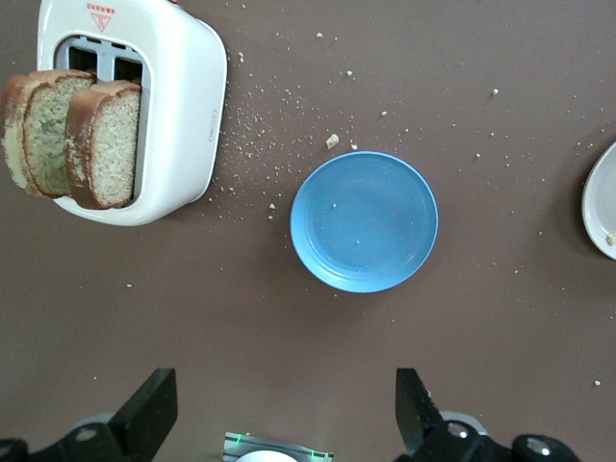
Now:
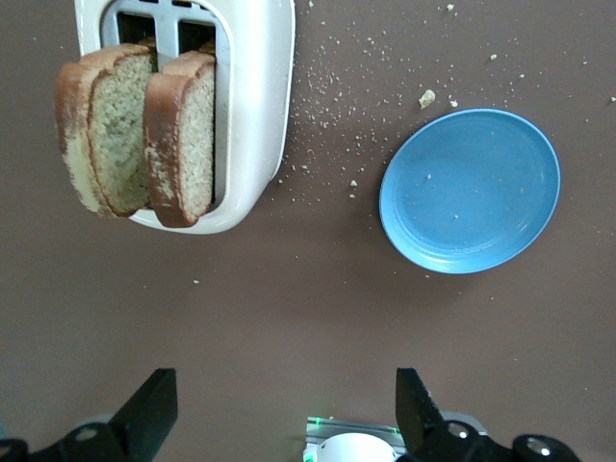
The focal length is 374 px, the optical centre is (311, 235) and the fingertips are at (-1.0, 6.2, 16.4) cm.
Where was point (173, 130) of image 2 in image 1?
[88, 128]
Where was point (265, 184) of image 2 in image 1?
[189, 195]
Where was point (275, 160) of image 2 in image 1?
[202, 178]
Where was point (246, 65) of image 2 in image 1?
[164, 95]
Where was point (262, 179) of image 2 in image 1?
[184, 189]
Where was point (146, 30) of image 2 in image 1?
[94, 62]
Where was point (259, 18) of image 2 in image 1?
[177, 62]
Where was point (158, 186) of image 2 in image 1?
[73, 169]
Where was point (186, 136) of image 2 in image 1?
[102, 136]
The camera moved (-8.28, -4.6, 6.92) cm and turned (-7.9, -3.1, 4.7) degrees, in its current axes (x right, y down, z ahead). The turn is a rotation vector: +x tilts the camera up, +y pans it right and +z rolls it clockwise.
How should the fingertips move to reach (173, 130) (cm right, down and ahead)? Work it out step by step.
Same point in image 1: (88, 128)
Lens distortion: small
Without the rotation = (88, 128) rotated by (7.9, 3.1, -4.7) degrees = (95, 93)
Disparity in x = 95 - 173 = -78 px
Pixels from centre = 95 - 311 = -216 px
Depth = (focal length × move right - pixels from centre × move ahead) / disparity = (374 × (-8.28) - (-216) × 6.92) / (-78) = (-3096.72 - (-1494.72)) / (-78) = -1602 / (-78) = 20.5 cm
Right of the camera = (x - centre x) × depth / focal length = (173 - 311) × 20.5 / 374 = -7.6 cm
Down from the camera = (y - centre y) × depth / focal length = (130 - 235) × 20.5 / 374 = -5.8 cm
Offset = (right, down, depth) - fingertips = (-7.6, -5.8, 20.5) - (-1.0, 6.2, 16.4) = (-6.6, -12.0, 4.1) cm
Between the fingers? no
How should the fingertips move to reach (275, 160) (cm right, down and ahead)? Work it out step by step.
Same point in image 1: (202, 178)
Lens distortion: small
Without the rotation = (202, 178) rotated by (7.9, 3.1, -4.7) degrees = (214, 134)
Disparity in x = 214 - 275 = -61 px
Pixels from centre = 214 - 311 = -97 px
Depth = (focal length × move right - pixels from centre × move ahead) / disparity = (374 × (-8.28) - (-97) × 6.92) / (-61) = (-3096.72 - (-671.24)) / (-61) = -2425.48 / (-61) = 39.8 cm
Right of the camera = (x - centre x) × depth / focal length = (275 - 311) × 39.8 / 374 = -3.8 cm
Down from the camera = (y - centre y) × depth / focal length = (160 - 235) × 39.8 / 374 = -8.0 cm
Offset = (right, down, depth) - fingertips = (-3.8, -8.0, 39.8) - (-1.0, 6.2, 16.4) = (-2.8, -14.2, 23.4) cm
Between the fingers? no
